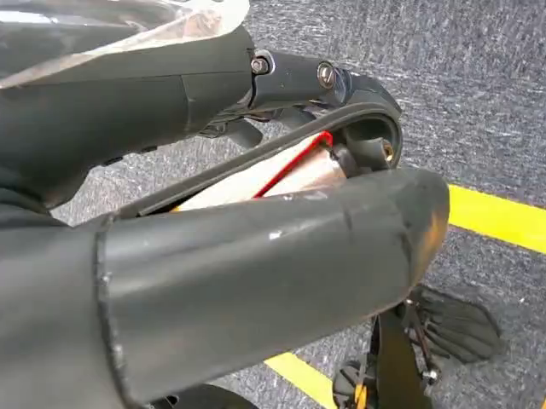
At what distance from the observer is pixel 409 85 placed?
1.696 feet

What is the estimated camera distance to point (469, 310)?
1.531 ft

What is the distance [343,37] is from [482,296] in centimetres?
43.9

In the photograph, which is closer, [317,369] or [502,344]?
[502,344]

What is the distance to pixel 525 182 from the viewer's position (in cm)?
43.4

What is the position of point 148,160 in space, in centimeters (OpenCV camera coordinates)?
(-29.3, -10.5, 89.8)

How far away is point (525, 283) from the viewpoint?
436 millimetres

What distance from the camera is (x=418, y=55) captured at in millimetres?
507

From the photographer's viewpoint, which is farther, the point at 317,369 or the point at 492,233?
the point at 317,369

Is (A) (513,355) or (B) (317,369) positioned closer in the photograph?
(A) (513,355)

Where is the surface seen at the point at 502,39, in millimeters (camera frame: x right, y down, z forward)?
(294, -213, 443)

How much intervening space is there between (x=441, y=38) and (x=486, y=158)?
178 mm

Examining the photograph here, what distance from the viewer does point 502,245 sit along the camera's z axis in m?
0.450

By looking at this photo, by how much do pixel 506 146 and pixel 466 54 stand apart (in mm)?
135

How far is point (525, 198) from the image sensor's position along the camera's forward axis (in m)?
0.434

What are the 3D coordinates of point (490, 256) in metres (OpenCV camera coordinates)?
(0.289, 0.069, 0.460)

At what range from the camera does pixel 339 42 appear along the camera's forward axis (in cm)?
57.9

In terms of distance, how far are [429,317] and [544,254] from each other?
0.549 ft

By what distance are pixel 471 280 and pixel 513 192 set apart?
0.429 ft

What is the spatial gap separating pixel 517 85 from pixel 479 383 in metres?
0.401

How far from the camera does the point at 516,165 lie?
43.9 cm
